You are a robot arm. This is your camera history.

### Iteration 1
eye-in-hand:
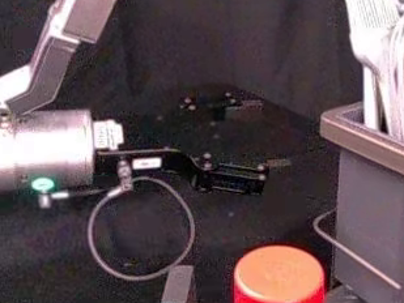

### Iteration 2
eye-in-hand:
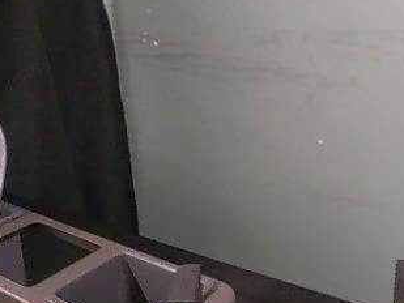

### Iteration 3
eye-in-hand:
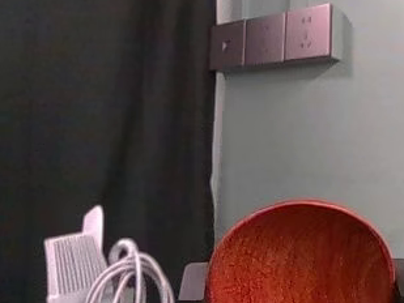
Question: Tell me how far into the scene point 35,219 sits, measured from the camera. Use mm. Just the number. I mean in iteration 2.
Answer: 338

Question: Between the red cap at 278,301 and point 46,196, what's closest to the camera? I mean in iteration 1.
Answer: red cap at 278,301

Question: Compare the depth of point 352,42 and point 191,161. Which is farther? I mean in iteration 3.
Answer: point 191,161

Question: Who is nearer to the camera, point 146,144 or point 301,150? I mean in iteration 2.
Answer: point 301,150

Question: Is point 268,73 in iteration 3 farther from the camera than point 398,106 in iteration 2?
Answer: yes

